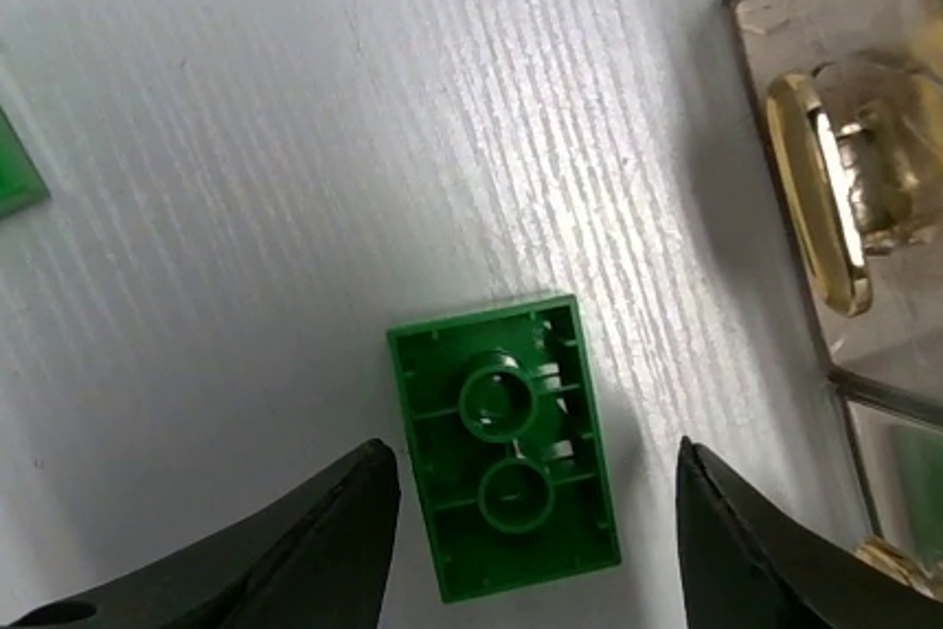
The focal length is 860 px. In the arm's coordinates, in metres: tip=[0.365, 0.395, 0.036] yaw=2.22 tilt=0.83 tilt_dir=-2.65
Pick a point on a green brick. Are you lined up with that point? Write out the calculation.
Green brick: at (494, 382)
Spot straight below the gripper: (534, 463)
Gap right in the picture: about -0.008 m
Gap up in the picture: about 0.015 m
Picture right, in the arm's axes = (cos(yaw), sin(yaw)) = (cos(2.22), sin(2.22)) = (-0.605, 0.797)
Picture up, in the arm's axes = (-sin(yaw), cos(yaw)) = (-0.797, -0.605)
Move = gap right * picture right + gap up * picture up = -0.008 * (-0.605, 0.797) + 0.015 * (-0.797, -0.605) = (-0.007, -0.015) m
Goal = tip + move = (0.365, 0.395) + (-0.007, -0.015) = (0.358, 0.380) m
Distance to move = sqrt((-0.007)^2 + (-0.015)^2) = 0.017 m
Lined up (within 0.02 m)? 0.017 < 0.02, so yes
